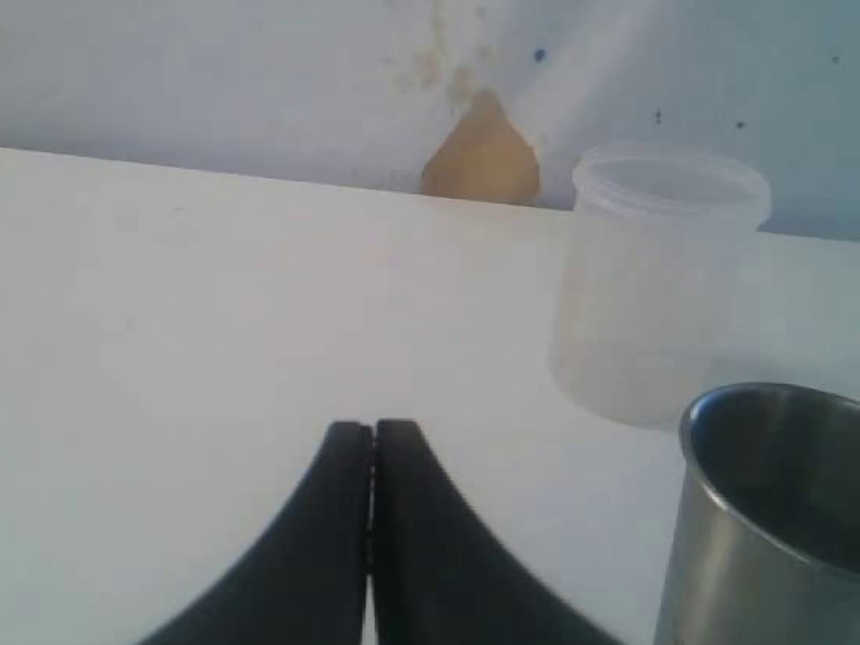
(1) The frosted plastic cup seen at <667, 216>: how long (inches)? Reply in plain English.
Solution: The true length of the frosted plastic cup seen at <667, 216>, not its pixel size, is 6.3 inches.
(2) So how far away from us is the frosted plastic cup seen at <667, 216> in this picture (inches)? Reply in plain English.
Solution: The range from the camera to the frosted plastic cup seen at <667, 216> is 15.1 inches.
